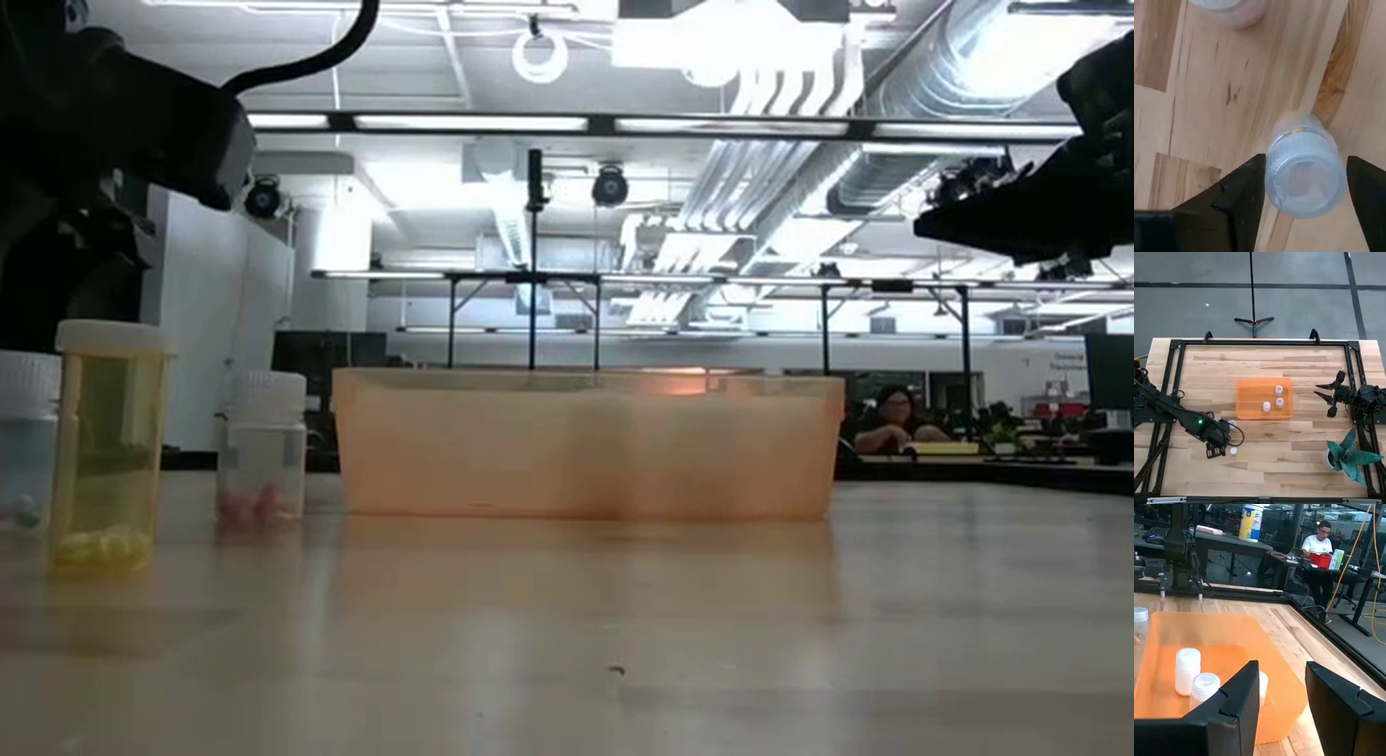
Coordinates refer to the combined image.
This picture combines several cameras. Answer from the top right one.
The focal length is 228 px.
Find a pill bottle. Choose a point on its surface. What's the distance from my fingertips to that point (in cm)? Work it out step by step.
Where the fingertips would meet: at (1310, 167), depth ≈ 11.0 cm
Pill bottle: at (1304, 174), depth ≈ 8.9 cm
Ahead = object depth − fingertip depth = 8.9 − 11.0 = -2.1 cm
Right of the fingertips ≈ -0.4 cm
Down from the fingertips ≈ -0.1 cm
Total distance = √(ahead² + right² + down²) = √((-2.1)² + (-0.4)² + (-0.1)²) = 2.1 cm
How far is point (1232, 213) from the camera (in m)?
0.06
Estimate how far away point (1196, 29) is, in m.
0.13
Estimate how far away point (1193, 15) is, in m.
0.13
